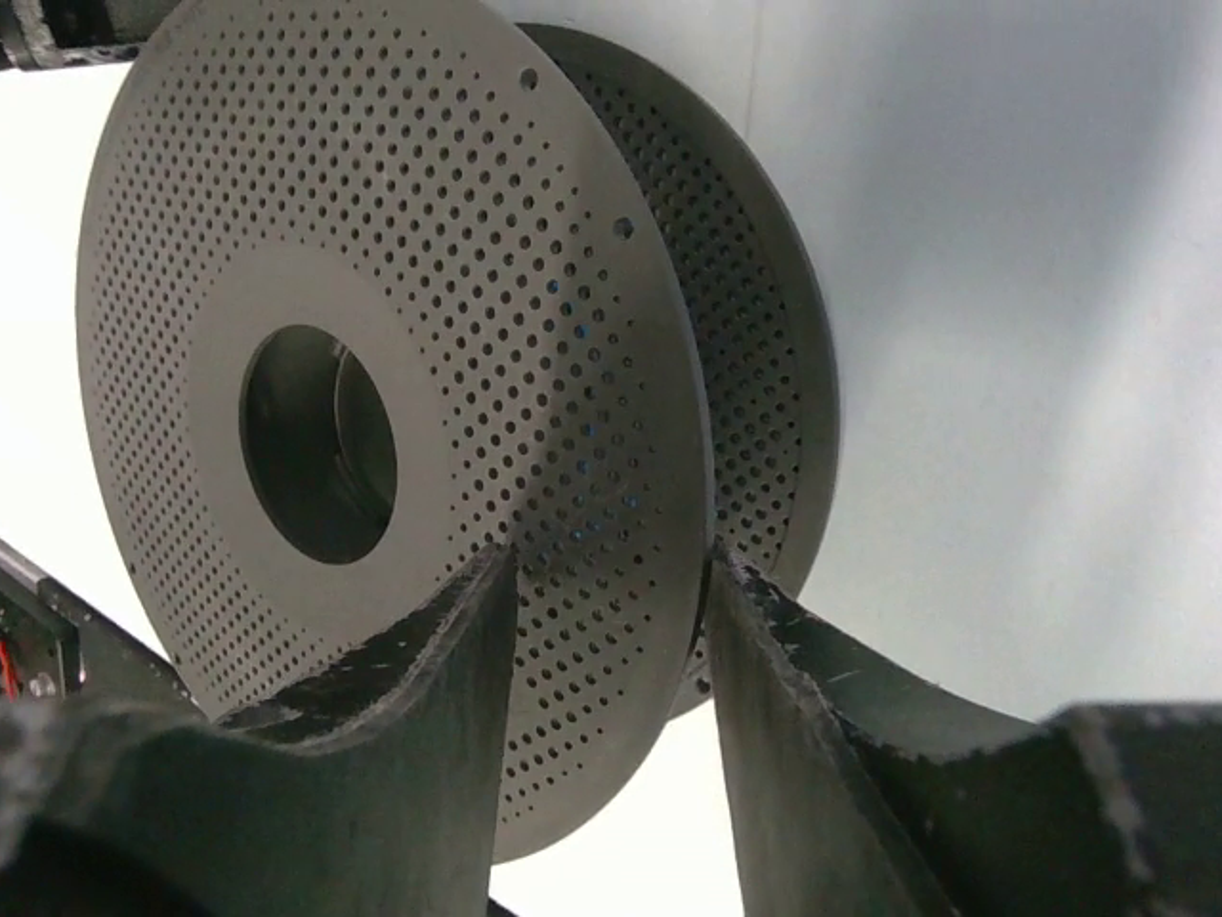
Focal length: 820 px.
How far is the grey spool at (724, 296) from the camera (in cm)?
18.9
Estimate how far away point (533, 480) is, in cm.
14.5
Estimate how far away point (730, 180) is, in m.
0.180
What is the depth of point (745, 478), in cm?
18.7
